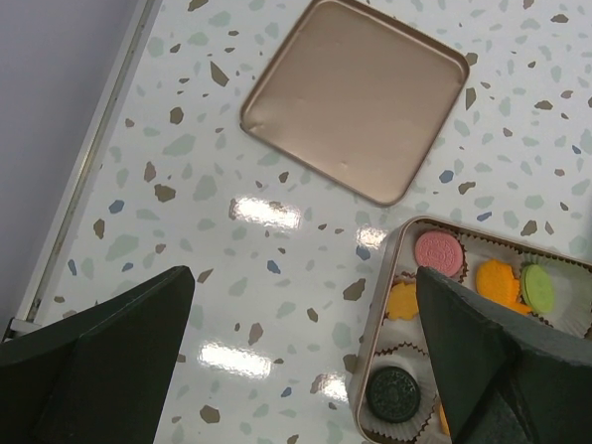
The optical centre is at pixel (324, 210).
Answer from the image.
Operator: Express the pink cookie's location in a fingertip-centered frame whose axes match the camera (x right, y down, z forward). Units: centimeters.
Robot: [11.1, 1.1, 20.0]
